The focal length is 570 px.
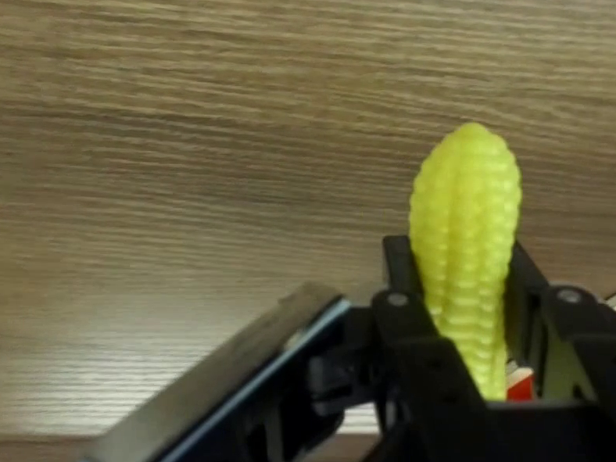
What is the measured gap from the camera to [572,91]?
25.3cm

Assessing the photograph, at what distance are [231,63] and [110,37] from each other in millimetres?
51

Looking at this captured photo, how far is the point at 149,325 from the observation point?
30.2cm

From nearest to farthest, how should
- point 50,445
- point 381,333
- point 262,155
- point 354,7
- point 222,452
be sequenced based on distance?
point 222,452
point 381,333
point 354,7
point 262,155
point 50,445

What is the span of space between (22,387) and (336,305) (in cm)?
25.8

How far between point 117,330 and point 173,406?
8.71 inches

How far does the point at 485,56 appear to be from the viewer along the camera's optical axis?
24.9 centimetres

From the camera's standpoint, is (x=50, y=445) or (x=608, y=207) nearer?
(x=608, y=207)

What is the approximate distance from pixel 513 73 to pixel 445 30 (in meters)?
0.037

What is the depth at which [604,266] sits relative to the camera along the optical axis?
11.16 inches

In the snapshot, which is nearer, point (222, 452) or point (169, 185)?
point (222, 452)

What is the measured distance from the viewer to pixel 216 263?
0.288m

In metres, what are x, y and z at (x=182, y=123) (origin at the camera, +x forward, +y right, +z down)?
(0.263, -0.056, -0.048)

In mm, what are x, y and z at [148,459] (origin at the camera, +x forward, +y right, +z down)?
(85, -22, 32)

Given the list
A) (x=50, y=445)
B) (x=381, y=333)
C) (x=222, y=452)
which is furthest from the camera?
(x=50, y=445)

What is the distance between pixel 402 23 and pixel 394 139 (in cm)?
5.1

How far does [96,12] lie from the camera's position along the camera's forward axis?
0.247 m

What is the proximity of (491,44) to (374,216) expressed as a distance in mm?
96

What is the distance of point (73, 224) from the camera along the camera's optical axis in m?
0.281

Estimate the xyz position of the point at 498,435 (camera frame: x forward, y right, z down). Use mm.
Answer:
(78, 26, 28)

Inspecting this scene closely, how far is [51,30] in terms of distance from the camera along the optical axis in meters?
0.250

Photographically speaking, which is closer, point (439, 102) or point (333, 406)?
point (333, 406)

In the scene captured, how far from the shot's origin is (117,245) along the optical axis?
28.5cm
